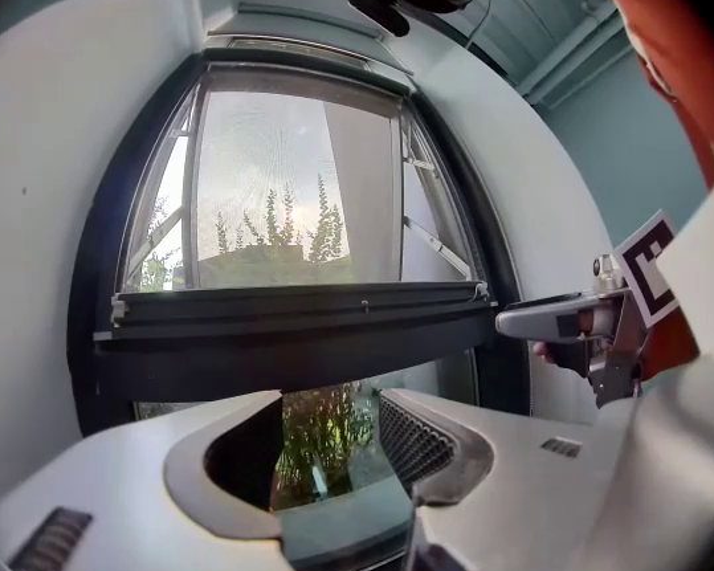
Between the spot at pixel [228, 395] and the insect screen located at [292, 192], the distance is 551 millimetres.
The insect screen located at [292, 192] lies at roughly 555 millimetres from the camera.
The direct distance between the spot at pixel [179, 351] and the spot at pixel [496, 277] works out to 602 millimetres.
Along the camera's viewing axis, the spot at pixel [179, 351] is 178 millimetres out.
